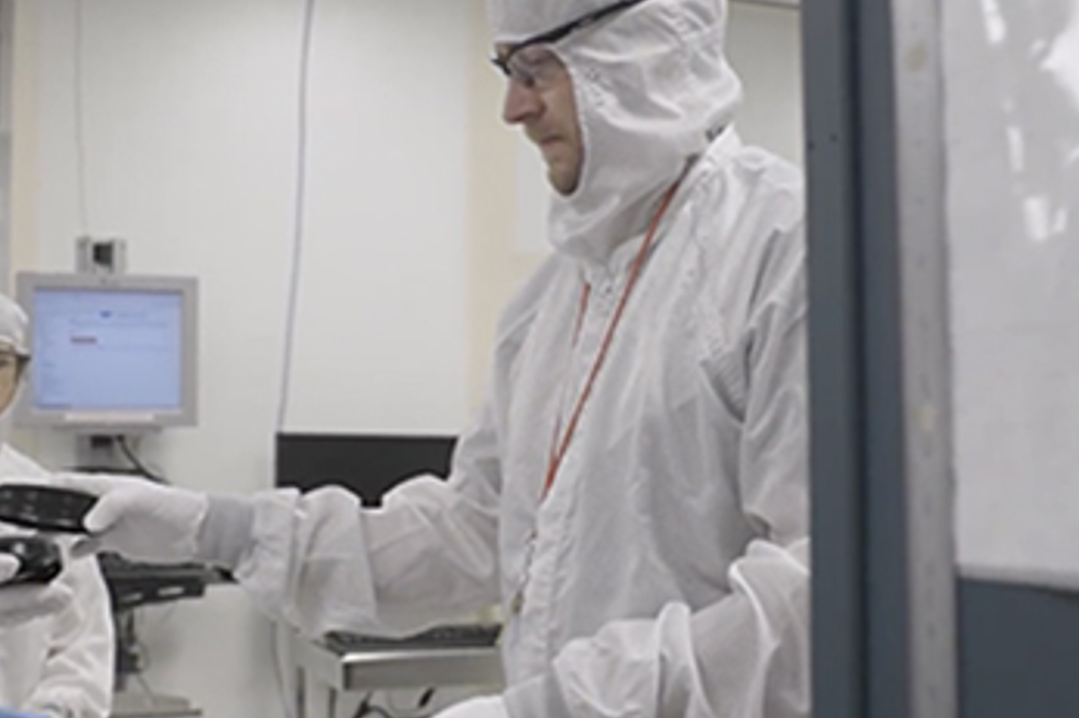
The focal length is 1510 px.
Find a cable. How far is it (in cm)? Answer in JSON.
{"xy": [306, 94], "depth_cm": 262.7}
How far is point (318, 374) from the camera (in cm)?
279.3
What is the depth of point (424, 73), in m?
2.62
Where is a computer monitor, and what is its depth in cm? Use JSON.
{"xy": [359, 461], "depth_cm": 272.7}
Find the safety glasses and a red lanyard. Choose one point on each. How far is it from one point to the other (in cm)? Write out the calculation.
Safety glasses: pixel (542, 60), depth ≈ 140.7 cm
Red lanyard: pixel (604, 346), depth ≈ 138.6 cm
Offset across the image ≈ 27.3 cm
Depth offset = 140.7 - 138.6 = 2.1 cm
Distance = √(offset across the image² + depth offset²) = √(27.3² + 2.1²) = 27.4 cm
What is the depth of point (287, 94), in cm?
262.1
